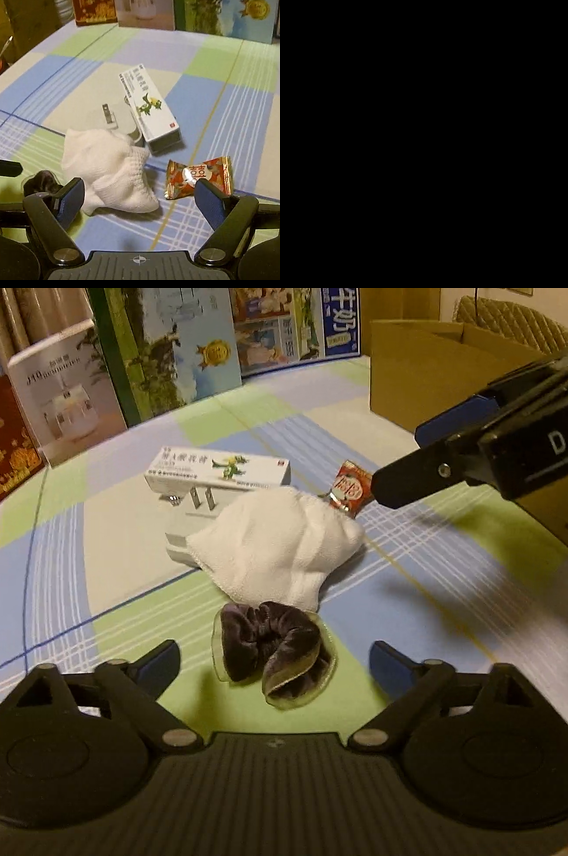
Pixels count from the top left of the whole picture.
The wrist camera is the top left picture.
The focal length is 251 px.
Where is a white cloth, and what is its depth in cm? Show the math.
Position in the image: (113, 169)
Edge pixels: (108, 129), (111, 208)
Size in pixels = √((111 − 108)² + (208 − 129)²) = 79 px
Physical size ≈ 7.5 cm
Distance from the camera = focal length × physical size / size in pixels = 251 × 7.5 / 79 = 23.8 cm
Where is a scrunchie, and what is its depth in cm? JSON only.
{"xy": [41, 181], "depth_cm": 22.5}
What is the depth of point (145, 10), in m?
0.484
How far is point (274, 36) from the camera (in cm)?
43.8
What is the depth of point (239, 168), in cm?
25.0
